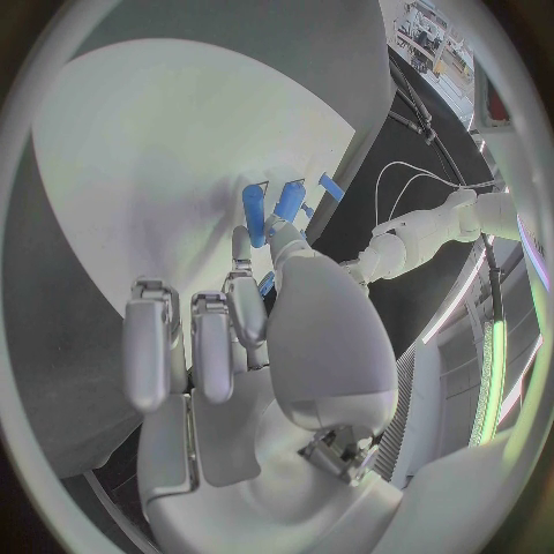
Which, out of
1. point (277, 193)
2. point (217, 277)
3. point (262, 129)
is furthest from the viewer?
point (217, 277)

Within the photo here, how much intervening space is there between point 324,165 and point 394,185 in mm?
575

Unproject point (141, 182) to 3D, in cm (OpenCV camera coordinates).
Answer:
(-6.1, -3.5, 5.3)

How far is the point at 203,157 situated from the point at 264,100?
0.164 feet

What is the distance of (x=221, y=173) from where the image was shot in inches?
3.57

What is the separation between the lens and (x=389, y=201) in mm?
559

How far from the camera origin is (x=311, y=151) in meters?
0.16

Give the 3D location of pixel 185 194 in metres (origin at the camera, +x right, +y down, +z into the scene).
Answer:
(-0.050, -0.039, 0.079)

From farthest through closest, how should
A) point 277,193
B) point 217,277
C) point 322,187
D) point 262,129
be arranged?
point 322,187 → point 217,277 → point 277,193 → point 262,129

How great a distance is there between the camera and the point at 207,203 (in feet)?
0.32

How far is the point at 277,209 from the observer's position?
0.472 feet

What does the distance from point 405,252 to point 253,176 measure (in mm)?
358

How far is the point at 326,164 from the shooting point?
221 mm

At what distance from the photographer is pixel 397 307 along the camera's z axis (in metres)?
0.80

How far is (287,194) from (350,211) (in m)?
0.68

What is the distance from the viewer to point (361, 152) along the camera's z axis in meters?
0.40

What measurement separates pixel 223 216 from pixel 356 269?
1.144ft

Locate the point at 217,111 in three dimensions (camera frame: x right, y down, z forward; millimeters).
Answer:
(-28, -69, 61)

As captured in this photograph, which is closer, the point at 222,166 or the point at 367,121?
the point at 222,166

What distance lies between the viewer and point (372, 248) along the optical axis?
0.31 meters

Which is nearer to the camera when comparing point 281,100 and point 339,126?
point 281,100

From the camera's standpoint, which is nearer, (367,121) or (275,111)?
(275,111)
